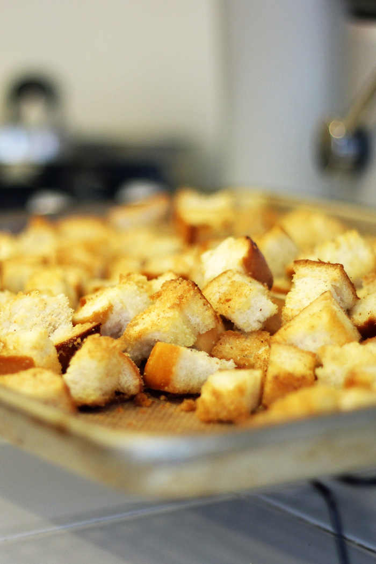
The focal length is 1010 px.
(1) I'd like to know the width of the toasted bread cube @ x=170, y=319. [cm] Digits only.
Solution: 2.0
